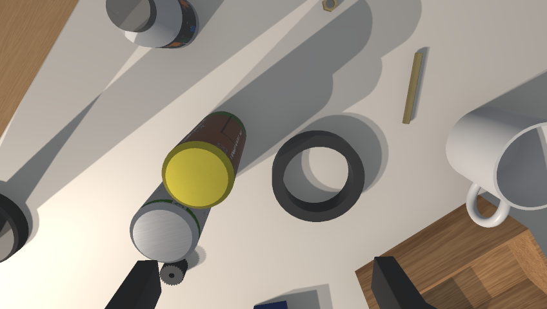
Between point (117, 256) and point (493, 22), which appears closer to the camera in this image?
point (493, 22)

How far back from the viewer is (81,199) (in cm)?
38.7

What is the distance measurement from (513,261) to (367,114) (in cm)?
27.3

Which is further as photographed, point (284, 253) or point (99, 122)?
point (284, 253)

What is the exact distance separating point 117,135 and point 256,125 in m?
0.155

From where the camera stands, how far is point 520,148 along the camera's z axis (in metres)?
0.366

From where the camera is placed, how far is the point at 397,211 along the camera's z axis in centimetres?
39.5

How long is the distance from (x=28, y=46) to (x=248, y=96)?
3.540 ft

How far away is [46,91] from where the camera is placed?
350mm

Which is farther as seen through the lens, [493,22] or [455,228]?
[455,228]

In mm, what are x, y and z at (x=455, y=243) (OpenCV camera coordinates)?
(196, 96, 356)

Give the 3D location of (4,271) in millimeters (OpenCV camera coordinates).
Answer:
(-338, 148, 415)

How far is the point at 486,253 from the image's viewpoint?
0.322 metres

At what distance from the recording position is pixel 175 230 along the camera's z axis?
249 mm

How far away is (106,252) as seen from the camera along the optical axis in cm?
40.8

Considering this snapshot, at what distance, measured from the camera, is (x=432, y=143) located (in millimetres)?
371

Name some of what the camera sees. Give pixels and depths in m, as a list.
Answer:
- nut [326,8]: 0.322 m
- can [206,161]: 0.234 m
- mug [516,166]: 0.363 m
- gear [173,272]: 0.392 m
- bottle [155,22]: 0.241 m

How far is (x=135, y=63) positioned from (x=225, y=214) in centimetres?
19.5
